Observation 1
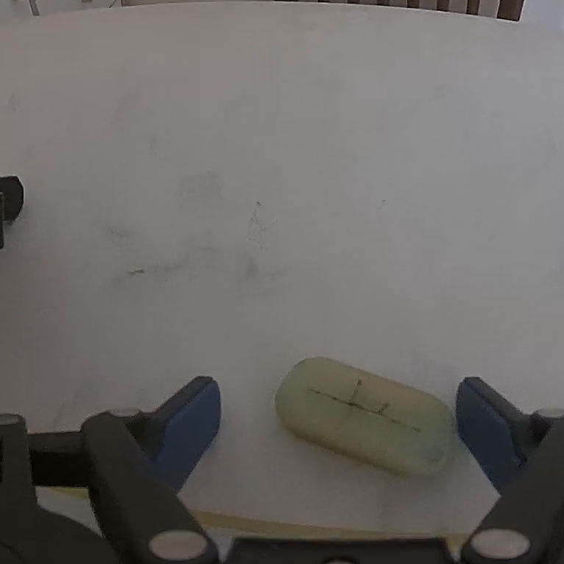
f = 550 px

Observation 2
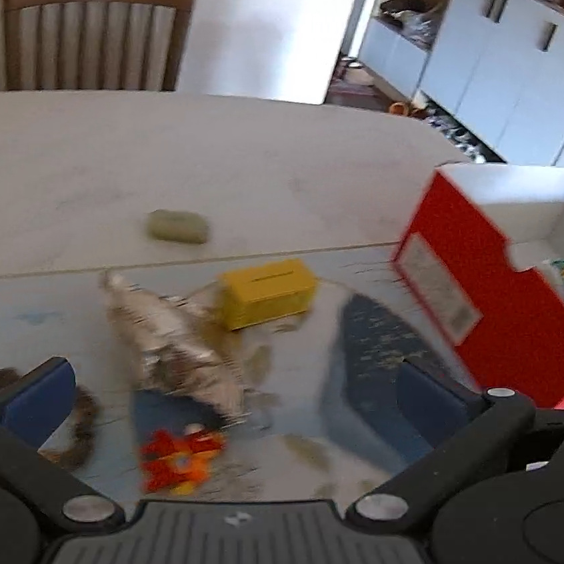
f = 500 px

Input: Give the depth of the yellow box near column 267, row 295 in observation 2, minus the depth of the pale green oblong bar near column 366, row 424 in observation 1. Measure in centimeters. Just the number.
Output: 19.6
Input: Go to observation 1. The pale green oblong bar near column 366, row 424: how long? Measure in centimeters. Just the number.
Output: 5.4
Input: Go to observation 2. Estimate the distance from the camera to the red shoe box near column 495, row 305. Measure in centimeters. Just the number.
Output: 33.9
